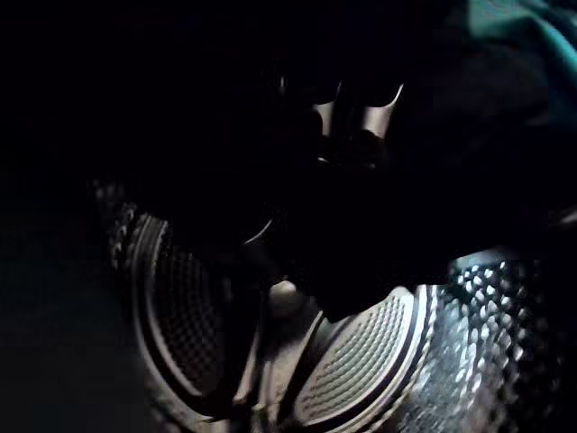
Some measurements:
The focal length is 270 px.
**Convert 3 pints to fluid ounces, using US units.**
Three US pints is 48 US fluid ounces.

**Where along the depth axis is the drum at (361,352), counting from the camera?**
46.2cm

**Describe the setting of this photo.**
It looks like the inside of a metal drum with a perforated, dimpled surface, like that of a washing machine.

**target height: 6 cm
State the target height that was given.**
The target height is 6 cm.

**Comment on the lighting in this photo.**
The photo is very dark, with much of it in black shadow and only some of the metal catching the light.

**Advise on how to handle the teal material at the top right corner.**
If it is fabric, grip a fold of it gently and pull slowly so that it doesn't snag.

